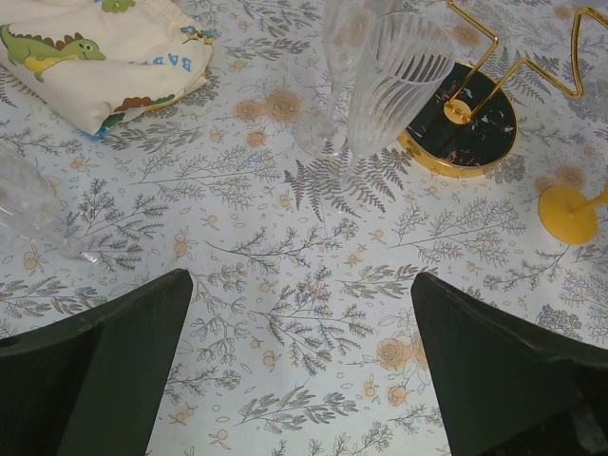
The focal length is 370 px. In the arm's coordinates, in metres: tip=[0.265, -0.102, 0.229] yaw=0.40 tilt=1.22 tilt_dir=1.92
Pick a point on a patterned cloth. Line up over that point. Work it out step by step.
Patterned cloth: pixel (300, 360)
Spot straight below the gripper: (269, 329)
Gap right in the picture ≈ 0.030 m
Gap up in the picture ≈ -0.028 m
Picture right, in the arm's axes = (cos(yaw), sin(yaw)) = (cos(0.40), sin(0.40)) = (0.921, 0.389)
Picture up, in the arm's axes = (-sin(yaw), cos(yaw)) = (-0.389, 0.921)
Move = gap right × picture right + gap up × picture up = 0.030 × (0.921, 0.389) + (-0.028) × (-0.389, 0.921) = (0.039, -0.014) m
Goal = tip + move = (0.265, -0.102) + (0.039, -0.014) = (0.304, -0.116) m
Distance to move = √(0.039² + (-0.014)²) = 0.041 m
Already lined up (within 0.02 m)? 0.041 ≥ 0.02, so no
